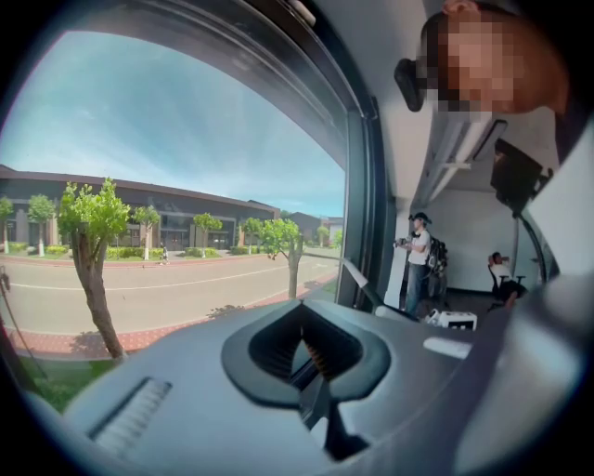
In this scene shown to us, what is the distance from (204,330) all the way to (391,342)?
0.312 ft

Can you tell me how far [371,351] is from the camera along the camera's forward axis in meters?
0.05

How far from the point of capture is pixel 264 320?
7.6cm

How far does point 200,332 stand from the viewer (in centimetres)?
5.7

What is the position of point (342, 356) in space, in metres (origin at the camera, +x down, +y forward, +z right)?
(0.070, 0.065, 0.026)

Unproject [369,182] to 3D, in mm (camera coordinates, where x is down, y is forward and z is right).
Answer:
(-185, 438, 246)

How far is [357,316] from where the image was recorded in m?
0.08

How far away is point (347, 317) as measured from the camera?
0.256ft

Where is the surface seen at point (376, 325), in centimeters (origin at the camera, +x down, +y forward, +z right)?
(5.1, 6.6, 4.4)

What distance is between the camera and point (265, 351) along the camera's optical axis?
66mm

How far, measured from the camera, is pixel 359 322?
72 mm

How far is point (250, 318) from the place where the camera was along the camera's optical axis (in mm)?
77

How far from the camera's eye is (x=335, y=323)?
0.07m
